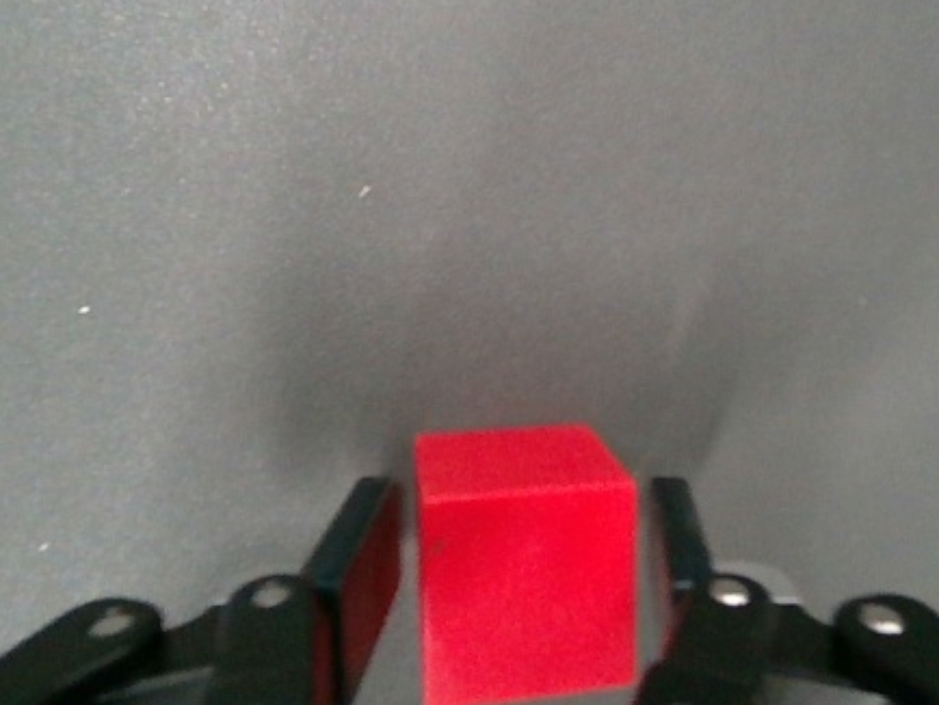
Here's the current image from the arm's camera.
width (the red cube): 0.033 m
